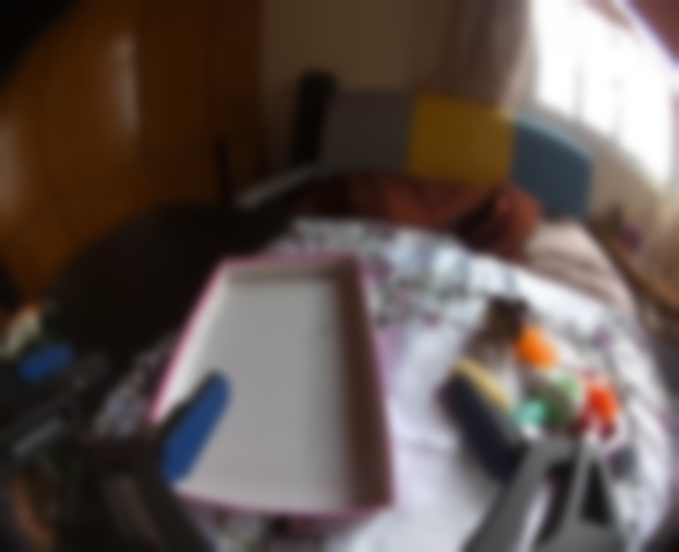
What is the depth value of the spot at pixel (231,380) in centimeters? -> Roughly 23.0 cm
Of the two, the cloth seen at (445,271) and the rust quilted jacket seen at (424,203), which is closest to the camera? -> The cloth
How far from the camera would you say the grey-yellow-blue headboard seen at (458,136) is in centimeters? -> Roughly 73.0 cm
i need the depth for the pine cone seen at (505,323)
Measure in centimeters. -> Roughly 23.9 cm
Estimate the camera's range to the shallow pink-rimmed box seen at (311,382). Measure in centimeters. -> Roughly 23.1 cm
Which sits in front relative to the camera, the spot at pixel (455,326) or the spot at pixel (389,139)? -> The spot at pixel (455,326)
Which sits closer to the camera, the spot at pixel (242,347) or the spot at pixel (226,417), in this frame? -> The spot at pixel (226,417)
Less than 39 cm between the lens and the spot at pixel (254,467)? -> Yes
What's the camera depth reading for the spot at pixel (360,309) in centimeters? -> Roughly 29.5 cm
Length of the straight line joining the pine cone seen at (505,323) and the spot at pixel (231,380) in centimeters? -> Roughly 28.9 cm
